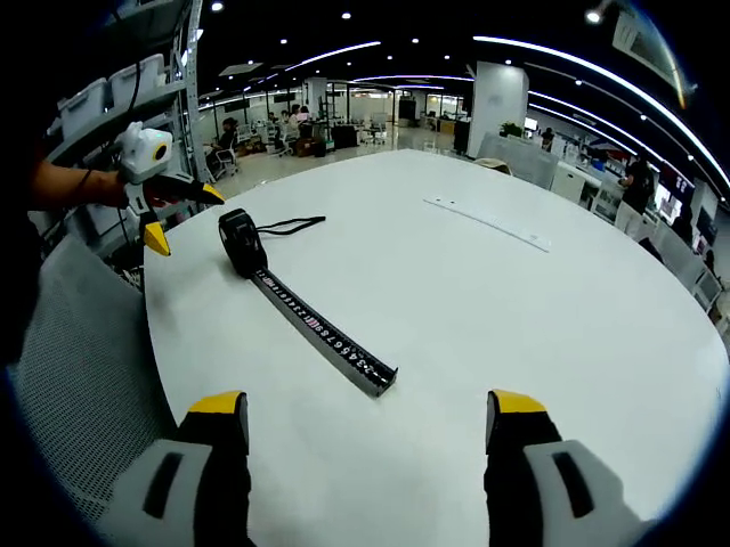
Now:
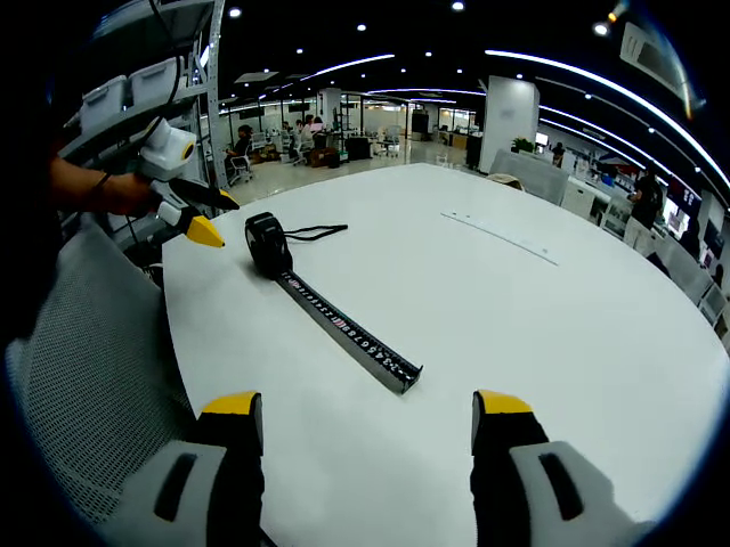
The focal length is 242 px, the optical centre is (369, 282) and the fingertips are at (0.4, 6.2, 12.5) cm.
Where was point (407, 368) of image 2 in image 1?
[382, 370]
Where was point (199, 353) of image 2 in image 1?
[179, 358]
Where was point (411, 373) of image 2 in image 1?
[386, 375]
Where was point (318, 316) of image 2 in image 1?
[291, 315]
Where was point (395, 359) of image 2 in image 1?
[369, 360]
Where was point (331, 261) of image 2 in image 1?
[308, 255]
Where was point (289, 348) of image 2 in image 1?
[263, 350]
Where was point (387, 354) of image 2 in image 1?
[361, 356]
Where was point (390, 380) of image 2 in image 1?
[364, 382]
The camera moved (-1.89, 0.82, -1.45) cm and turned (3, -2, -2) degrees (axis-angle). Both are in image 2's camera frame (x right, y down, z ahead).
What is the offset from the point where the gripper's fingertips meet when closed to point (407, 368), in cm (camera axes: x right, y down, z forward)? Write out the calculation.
In image 1: (382, 370)
Lens distortion: too large to triangulate
Estimated depth ~ 20.6 cm
Right of the camera ~ 3.5 cm
Down from the camera ~ 7.8 cm
From the fingertips = (right, down, depth) - fingertips = (3.5, 7.8, 20.6) - (0.4, 6.2, 12.5) = (3.1, 1.6, 8.1) cm
If I closed now, would that point be between the fingertips? no
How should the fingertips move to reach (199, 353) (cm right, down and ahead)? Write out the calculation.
In image 1: (179, 358)
Lens distortion: too large to triangulate
Estimated depth ~ 22.1 cm
Right of the camera ~ -19.7 cm
Down from the camera ~ 8.3 cm
From the fingertips = (right, down, depth) - fingertips = (-19.7, 8.3, 22.1) - (0.4, 6.2, 12.5) = (-20.1, 2.1, 9.6) cm
If I closed now, would that point be between the fingertips? no
